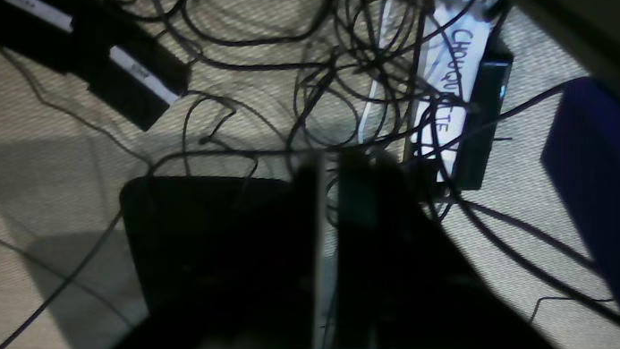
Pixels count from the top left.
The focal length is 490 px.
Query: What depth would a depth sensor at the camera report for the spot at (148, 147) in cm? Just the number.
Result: 77.9
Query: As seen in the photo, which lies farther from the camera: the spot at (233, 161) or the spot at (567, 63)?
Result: spot at (233, 161)
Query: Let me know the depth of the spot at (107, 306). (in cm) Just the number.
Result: 96.0
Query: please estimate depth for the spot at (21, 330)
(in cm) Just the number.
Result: 102.2
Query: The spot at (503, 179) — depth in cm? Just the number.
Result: 77.8
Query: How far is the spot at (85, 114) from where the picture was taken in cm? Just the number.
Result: 75.0
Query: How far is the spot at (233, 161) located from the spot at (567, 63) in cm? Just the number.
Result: 51.5
